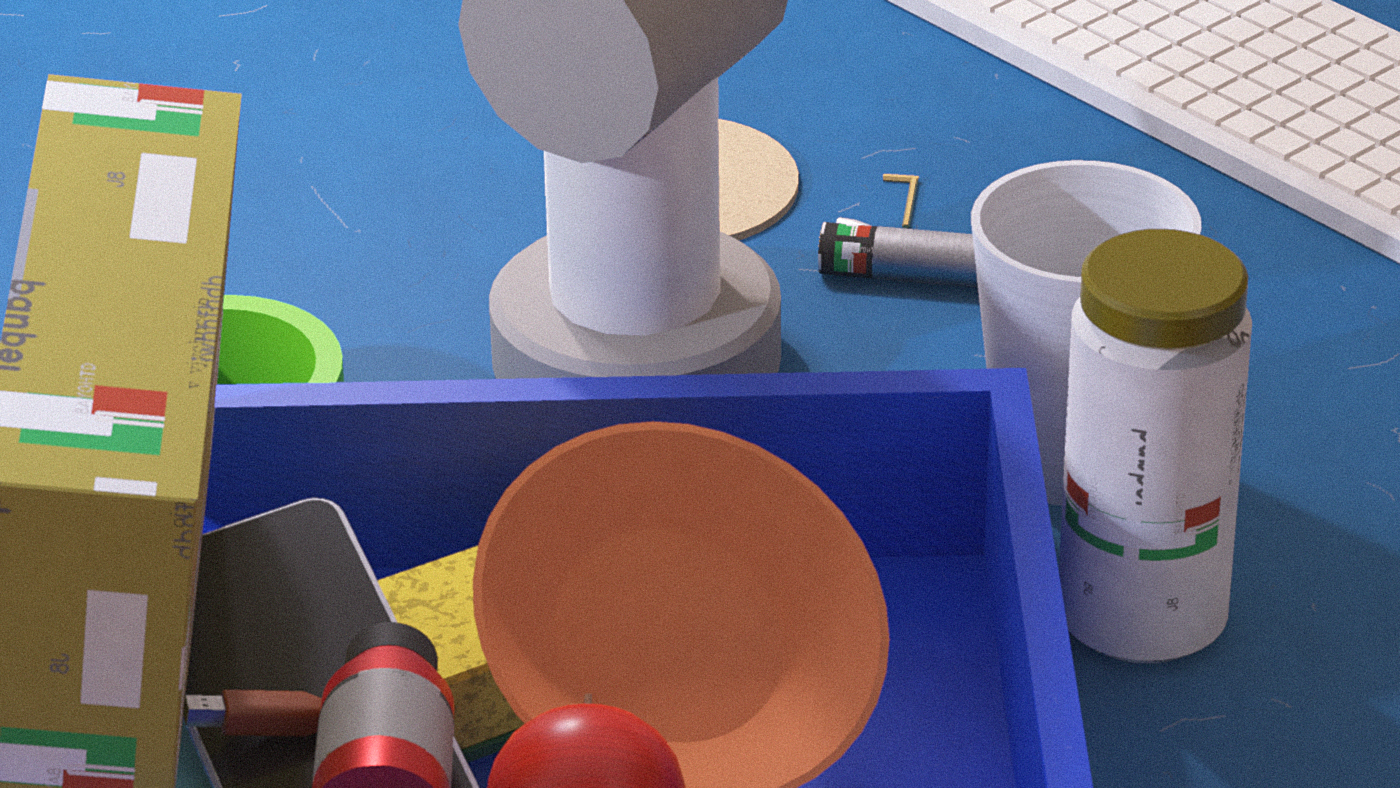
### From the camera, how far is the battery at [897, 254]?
The depth is 1.5 meters.

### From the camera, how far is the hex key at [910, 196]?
The depth is 1.6 meters.

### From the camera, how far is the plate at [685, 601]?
The depth is 1.3 meters.

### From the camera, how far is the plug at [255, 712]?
The depth is 1.2 meters.

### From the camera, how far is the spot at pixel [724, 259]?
The depth is 1.5 meters.

